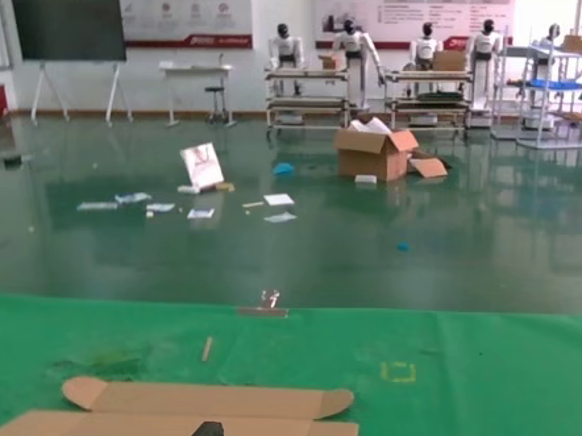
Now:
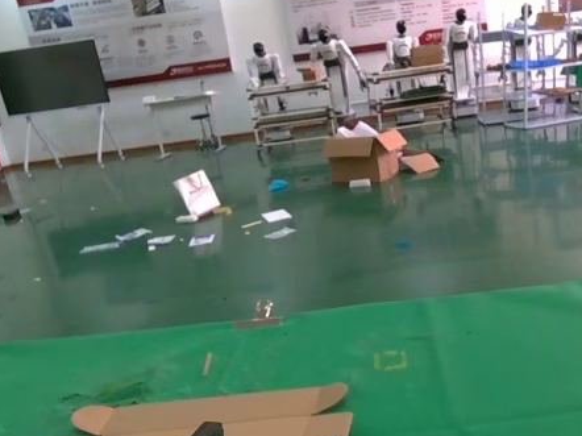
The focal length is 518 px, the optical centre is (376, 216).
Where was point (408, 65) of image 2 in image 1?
[429, 68]
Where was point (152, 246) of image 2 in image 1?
[150, 213]
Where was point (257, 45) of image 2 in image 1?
[281, 26]
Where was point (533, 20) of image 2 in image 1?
[560, 41]
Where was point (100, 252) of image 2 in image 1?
[97, 210]
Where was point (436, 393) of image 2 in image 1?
[445, 414]
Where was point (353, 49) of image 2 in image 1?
[376, 44]
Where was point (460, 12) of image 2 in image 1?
[488, 23]
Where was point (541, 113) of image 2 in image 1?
[554, 135]
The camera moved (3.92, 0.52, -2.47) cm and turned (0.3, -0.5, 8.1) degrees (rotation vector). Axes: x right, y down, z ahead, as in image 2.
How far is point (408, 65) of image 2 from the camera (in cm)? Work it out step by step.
Same point in image 1: (429, 68)
Lens distortion: small
With the camera's turn undone = (429, 68) rotated by (-0.3, 0.5, -8.1) degrees = (412, 65)
Parallax in x = 412 - 408 = 4 px, too small to triangulate
Depth by eye ≈ 544.0 cm
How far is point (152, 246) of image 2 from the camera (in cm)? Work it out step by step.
Same point in image 1: (150, 213)
Lens distortion: small
With the camera's turn undone = (150, 213) rotated by (-0.3, 0.5, -8.1) degrees = (157, 247)
Parallax in x = 157 - 152 = 5 px, too small to triangulate
Depth by eye ≈ 342.6 cm
